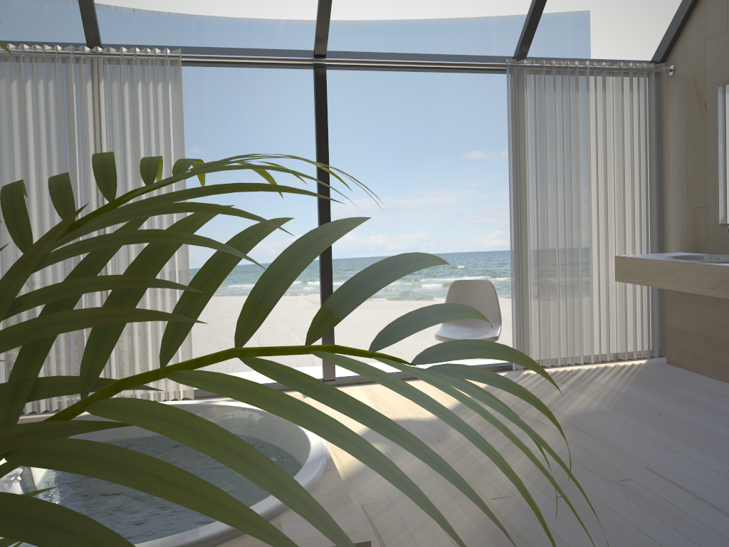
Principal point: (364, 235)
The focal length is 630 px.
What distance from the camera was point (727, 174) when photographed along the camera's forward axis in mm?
3971

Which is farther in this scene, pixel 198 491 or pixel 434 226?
pixel 434 226

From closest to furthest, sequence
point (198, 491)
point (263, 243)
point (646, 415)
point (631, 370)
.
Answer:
point (198, 491) < point (646, 415) < point (631, 370) < point (263, 243)

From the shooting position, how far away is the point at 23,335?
326mm

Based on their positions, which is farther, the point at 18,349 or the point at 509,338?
the point at 509,338

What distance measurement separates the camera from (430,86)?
14417 mm

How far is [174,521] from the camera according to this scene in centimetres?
226

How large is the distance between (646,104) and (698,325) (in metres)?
1.54

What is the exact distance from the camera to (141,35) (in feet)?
43.2

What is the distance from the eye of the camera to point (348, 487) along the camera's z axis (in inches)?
100

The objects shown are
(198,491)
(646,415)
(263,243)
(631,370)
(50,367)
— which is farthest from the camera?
(263,243)

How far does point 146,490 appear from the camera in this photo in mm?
232

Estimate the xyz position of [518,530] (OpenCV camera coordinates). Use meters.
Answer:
(0.53, 1.01, 2.17)

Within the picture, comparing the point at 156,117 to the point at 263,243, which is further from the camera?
the point at 263,243

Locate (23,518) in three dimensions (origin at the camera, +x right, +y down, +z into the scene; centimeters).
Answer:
(-12, 10, 23)

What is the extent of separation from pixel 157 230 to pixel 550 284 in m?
4.19

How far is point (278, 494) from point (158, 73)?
3.79 m

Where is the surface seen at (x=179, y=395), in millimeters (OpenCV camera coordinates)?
(-1093, 946, 3730)

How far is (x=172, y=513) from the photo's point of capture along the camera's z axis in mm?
2321

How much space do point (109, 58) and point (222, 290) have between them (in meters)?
10.7

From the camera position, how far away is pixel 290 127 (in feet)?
46.6

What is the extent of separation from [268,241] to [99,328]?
14.0 meters

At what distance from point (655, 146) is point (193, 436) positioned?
4711mm
